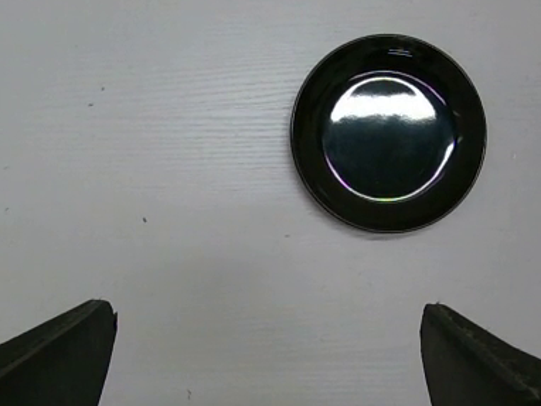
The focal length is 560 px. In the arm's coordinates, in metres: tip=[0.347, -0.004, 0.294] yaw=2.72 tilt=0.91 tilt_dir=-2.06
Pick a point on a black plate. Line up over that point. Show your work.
Black plate: at (387, 119)
Going straight down, the gripper lands at: (247, 284)
Offset right in the image ≈ 0.106 m
Offset up in the image ≈ 0.126 m
Image right, in the arm's axes = (cos(yaw), sin(yaw)) = (cos(2.72), sin(2.72)) = (-0.912, 0.409)
Image up, in the arm's axes = (-sin(yaw), cos(yaw)) = (-0.409, -0.912)
Move = offset right · image right + offset up · image up = 0.106 · (-0.912, 0.409) + 0.126 · (-0.409, -0.912) = (-0.148, -0.072) m
Goal = tip + move = (0.347, -0.004) + (-0.148, -0.072) = (0.199, -0.076) m
Distance to move = √((-0.148)² + (-0.072)²) = 0.165 m
Lined up already (within 0.02 m)? 0.165 ≥ 0.02, so no
